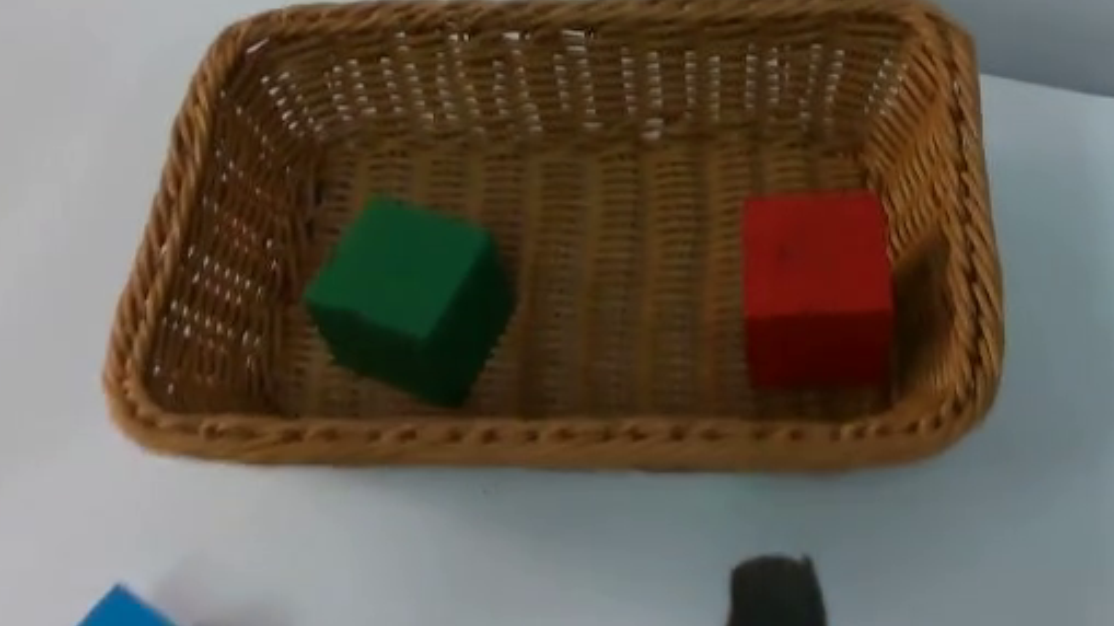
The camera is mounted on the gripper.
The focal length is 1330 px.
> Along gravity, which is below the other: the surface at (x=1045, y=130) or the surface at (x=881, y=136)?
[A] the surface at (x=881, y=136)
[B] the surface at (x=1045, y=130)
[B] the surface at (x=1045, y=130)
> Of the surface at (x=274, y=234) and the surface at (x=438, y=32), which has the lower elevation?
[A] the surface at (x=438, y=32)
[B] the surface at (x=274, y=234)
[B] the surface at (x=274, y=234)
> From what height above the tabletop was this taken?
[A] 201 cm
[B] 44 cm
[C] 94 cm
[B] 44 cm
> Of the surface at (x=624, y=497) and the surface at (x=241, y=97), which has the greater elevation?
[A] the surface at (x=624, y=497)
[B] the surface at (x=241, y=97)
[B] the surface at (x=241, y=97)
